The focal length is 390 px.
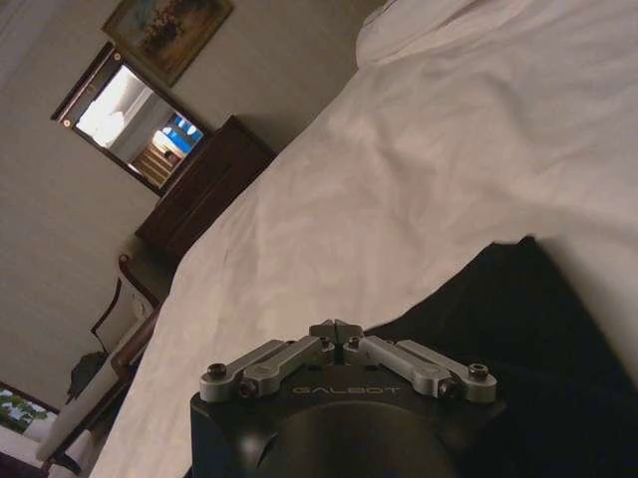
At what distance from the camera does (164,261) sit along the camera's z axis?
10.298ft

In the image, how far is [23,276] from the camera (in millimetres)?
3260

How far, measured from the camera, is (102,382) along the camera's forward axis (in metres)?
2.969

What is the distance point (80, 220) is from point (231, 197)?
1.372 meters

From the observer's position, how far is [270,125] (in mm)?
3250

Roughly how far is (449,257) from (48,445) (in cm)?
377.2

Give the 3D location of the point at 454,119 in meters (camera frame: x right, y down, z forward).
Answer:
(0.158, -0.140, 0.442)

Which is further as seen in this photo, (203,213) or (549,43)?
(203,213)

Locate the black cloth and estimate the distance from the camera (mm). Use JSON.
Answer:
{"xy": [518, 329], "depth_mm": 215}

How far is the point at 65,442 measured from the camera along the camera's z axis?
302.3cm

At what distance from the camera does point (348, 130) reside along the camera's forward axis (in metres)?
0.781

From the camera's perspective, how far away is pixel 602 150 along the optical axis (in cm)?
25.6

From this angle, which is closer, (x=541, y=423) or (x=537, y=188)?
(x=541, y=423)

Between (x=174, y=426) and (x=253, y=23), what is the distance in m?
3.188

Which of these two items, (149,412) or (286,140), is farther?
(286,140)

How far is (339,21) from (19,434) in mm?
5123

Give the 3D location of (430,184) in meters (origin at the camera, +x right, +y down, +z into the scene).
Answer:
(0.122, -0.061, 0.412)

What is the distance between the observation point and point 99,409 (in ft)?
9.888
